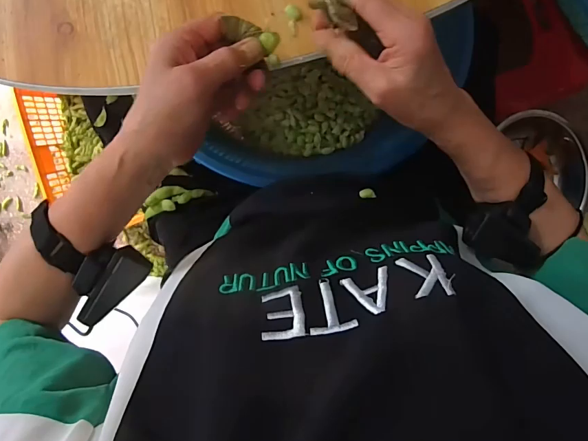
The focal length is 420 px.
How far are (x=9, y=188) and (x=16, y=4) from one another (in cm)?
111.6

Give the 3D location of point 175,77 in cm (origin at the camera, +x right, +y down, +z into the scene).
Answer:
(-7.3, -8.7, 24.3)

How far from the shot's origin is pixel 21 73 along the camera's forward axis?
338 mm

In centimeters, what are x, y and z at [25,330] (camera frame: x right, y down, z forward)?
(-20.4, 9.0, 27.0)

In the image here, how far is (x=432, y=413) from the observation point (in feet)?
0.556

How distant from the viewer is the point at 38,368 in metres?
0.232

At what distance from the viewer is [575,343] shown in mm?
193

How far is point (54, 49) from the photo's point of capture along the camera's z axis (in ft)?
1.100

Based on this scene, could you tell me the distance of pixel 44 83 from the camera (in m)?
0.341

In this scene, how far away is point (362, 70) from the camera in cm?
27.0

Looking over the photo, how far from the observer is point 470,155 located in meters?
0.300

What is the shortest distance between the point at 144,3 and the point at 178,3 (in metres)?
0.033

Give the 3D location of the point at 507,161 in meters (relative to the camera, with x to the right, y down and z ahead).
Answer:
(0.171, -0.043, 0.305)

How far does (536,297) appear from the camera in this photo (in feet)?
0.788

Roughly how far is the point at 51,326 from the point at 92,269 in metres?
0.064

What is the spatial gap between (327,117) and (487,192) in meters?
0.282
